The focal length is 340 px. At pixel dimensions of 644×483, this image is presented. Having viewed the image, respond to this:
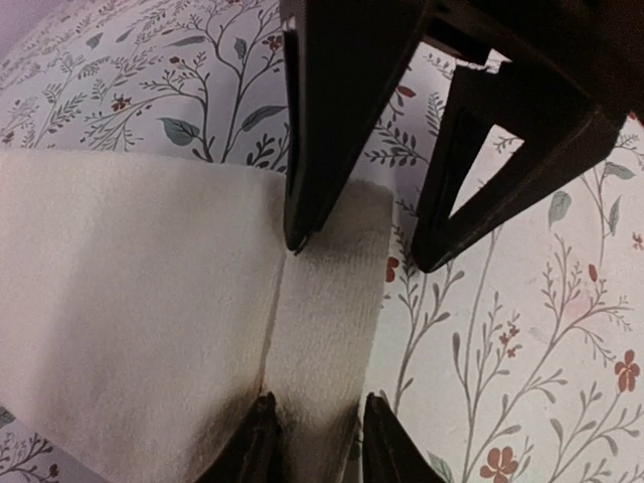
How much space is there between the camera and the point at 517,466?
3.50 inches

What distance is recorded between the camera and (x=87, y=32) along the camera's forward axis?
241 millimetres

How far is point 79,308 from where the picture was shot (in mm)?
112

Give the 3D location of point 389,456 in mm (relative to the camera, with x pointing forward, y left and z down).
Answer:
(62, -15, 46)

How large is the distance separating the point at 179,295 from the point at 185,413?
1.59 inches

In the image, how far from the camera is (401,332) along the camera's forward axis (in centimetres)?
11.5

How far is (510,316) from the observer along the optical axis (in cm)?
11.4

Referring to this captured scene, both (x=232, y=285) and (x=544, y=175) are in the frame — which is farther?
(x=232, y=285)

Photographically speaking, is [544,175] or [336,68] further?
[544,175]

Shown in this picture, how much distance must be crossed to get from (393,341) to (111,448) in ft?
0.36

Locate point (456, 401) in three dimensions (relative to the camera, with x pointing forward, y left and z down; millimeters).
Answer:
(102, -47, 57)

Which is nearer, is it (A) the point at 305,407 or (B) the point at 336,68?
(B) the point at 336,68

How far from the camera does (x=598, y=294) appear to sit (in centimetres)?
11.5

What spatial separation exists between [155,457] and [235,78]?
18.8cm

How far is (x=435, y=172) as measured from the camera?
11.8 centimetres

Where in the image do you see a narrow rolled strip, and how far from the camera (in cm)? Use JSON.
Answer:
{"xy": [327, 322], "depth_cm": 10.4}

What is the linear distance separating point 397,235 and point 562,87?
82 millimetres

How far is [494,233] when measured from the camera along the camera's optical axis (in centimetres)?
13.0
